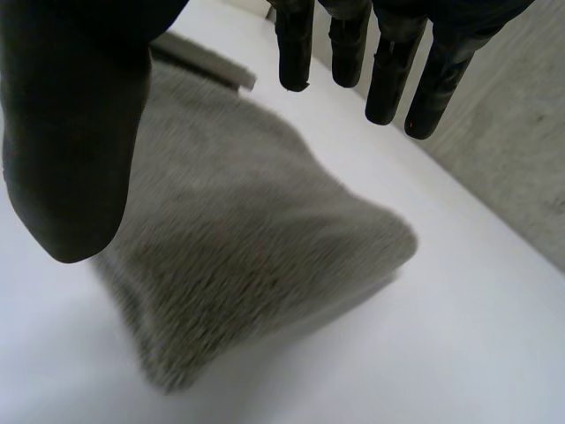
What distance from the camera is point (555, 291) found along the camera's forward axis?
481 mm

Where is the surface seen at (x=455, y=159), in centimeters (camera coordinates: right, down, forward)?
(32.1, -9.0, 62.9)

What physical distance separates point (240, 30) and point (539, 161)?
0.59m

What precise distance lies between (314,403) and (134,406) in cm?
10.9

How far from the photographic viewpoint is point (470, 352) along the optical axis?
12.69 inches

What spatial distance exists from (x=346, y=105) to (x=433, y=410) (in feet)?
1.74

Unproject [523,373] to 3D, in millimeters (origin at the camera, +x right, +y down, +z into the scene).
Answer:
(235, 159, 333)

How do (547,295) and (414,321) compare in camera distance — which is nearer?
(414,321)

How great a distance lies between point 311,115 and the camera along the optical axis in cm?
54.6

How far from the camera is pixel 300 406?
0.21 metres

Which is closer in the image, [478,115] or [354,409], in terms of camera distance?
[354,409]

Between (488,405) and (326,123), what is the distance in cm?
41.1

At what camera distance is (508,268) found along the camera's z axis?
0.47m

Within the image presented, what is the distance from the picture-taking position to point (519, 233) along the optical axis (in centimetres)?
56.9

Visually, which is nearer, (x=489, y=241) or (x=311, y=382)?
(x=311, y=382)

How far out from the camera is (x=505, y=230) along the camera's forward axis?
56.1 cm

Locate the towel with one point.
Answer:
[239,256]

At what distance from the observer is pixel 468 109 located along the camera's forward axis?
606 mm
